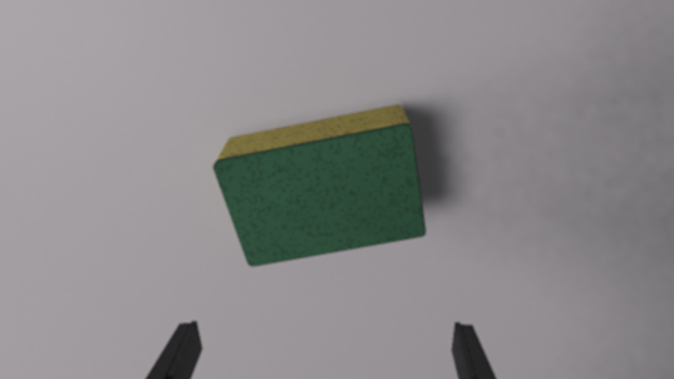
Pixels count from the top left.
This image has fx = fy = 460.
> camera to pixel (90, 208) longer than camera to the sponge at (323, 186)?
Yep.
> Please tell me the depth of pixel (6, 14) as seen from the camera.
About 9.2 inches.
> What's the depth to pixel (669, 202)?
About 11.3 inches.
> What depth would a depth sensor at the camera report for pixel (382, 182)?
About 9.3 inches.
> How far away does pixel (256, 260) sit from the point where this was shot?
About 10.2 inches.
